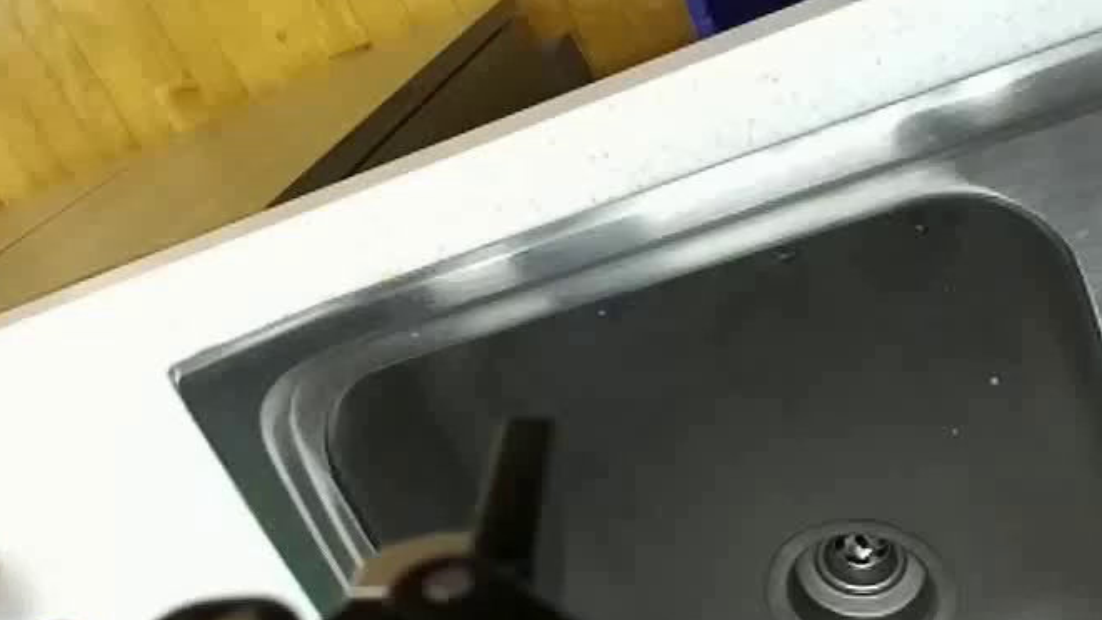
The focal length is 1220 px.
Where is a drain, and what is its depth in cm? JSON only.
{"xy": [859, 592], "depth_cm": 76.0}
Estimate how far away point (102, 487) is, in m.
0.611
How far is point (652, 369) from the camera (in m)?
0.673
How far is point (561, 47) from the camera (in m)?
1.326
